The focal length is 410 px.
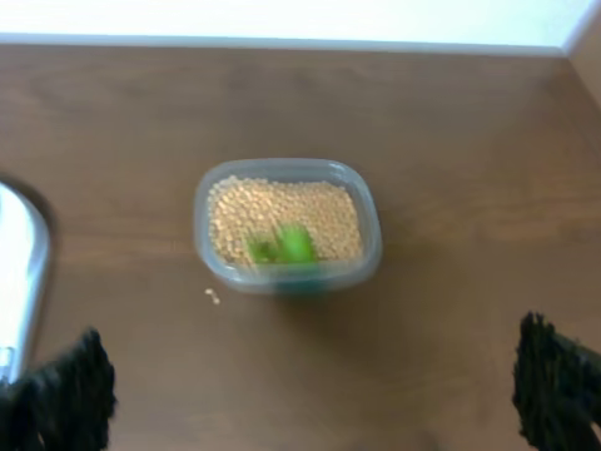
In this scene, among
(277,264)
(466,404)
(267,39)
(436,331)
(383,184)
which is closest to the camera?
(277,264)

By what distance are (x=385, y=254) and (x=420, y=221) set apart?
0.210 feet

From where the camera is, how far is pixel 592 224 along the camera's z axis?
1.577 feet

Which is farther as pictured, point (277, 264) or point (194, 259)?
point (194, 259)

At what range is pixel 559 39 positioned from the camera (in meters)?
0.670

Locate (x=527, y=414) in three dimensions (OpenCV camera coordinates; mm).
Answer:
(48, 39, 84)

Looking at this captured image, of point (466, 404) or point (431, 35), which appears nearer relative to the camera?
point (466, 404)

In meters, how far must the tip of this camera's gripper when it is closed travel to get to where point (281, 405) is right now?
0.280

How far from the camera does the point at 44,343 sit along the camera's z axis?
353 mm

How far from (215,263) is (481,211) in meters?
0.320

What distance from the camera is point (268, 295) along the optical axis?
1.301 ft

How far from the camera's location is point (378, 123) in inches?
20.94

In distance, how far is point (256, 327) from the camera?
0.379 m

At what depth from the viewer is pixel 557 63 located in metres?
0.646

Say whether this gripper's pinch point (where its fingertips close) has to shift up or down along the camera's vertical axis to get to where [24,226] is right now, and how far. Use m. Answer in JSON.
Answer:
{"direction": "up", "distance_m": 0.034}

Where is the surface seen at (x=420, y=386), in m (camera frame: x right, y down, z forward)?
(0.108, 0.146, 0.367)

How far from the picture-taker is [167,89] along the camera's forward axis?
0.525 meters

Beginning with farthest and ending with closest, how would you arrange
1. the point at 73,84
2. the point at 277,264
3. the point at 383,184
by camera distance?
1. the point at 73,84
2. the point at 383,184
3. the point at 277,264

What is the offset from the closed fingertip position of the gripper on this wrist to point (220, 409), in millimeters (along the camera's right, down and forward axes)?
(-67, 120, 246)

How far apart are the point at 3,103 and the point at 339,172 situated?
1.366 ft

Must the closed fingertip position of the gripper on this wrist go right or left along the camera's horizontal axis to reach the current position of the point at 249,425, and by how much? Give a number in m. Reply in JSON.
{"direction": "left", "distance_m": 0.043}

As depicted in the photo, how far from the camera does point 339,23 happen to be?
0.594 metres

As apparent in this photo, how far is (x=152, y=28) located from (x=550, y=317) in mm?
609

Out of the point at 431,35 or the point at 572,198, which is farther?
the point at 431,35

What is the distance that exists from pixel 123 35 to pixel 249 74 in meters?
0.187

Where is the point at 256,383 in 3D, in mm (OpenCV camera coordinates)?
(-39, 138, 354)

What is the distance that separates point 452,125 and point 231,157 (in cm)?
29.9
